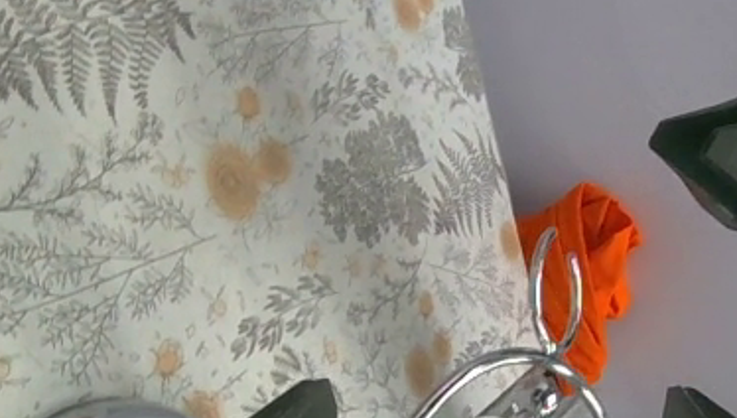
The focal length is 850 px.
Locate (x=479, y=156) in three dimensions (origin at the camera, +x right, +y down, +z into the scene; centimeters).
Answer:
(10.7, -4.9, 80.8)

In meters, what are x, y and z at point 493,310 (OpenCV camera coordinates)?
(0.116, 0.094, 0.771)

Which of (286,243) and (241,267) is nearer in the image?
(241,267)

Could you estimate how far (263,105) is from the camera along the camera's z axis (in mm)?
568

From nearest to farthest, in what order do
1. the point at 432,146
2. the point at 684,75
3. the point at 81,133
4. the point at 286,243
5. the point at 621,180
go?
the point at 81,133, the point at 286,243, the point at 432,146, the point at 684,75, the point at 621,180

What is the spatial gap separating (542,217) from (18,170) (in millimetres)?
557

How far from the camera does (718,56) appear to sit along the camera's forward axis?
2.571 feet

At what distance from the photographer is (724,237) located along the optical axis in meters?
0.81

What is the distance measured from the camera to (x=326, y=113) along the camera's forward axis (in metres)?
0.62

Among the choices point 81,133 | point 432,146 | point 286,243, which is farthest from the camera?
point 432,146

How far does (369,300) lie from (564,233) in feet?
0.98

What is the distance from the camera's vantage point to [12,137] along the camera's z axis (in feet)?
1.39

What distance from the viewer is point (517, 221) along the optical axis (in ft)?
2.91

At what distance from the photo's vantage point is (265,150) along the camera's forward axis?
559mm

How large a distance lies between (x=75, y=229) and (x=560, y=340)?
0.52 meters

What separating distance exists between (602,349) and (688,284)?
0.373 feet

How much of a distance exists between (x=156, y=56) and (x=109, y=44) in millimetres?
31

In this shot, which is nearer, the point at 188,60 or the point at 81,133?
the point at 81,133

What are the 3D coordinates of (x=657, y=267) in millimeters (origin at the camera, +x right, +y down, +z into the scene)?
(302, 60, 852)

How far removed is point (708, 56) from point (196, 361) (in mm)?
571

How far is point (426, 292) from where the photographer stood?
684mm

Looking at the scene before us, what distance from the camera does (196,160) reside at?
1.672 feet

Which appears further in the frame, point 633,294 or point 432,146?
point 633,294
